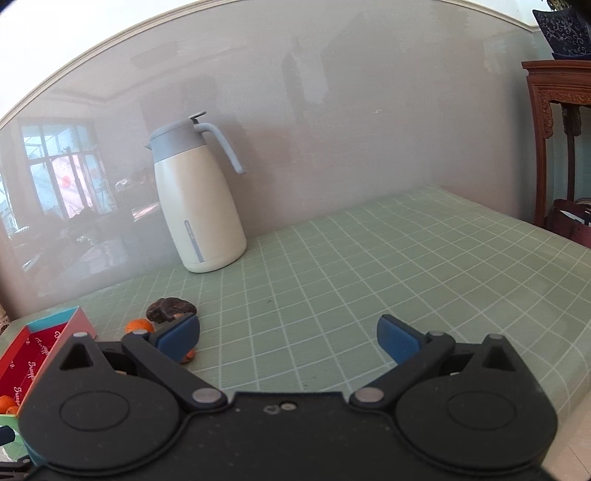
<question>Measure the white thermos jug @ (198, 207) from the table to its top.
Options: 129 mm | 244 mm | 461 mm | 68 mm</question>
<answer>244 mm</answer>
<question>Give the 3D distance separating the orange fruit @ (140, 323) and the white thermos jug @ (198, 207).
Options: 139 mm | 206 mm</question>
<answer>206 mm</answer>
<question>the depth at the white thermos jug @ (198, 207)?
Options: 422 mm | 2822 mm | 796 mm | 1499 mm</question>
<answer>422 mm</answer>
